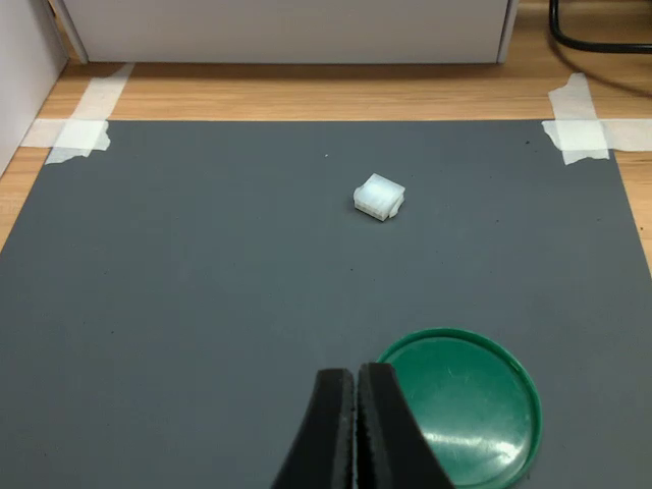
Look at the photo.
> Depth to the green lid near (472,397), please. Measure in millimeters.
315 millimeters, roughly.
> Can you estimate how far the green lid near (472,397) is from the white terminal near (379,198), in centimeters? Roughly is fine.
Around 14 centimeters.
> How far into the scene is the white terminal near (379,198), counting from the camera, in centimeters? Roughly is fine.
39 centimeters from the camera.
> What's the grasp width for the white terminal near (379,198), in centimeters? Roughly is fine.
Somewhere near 3 centimeters.
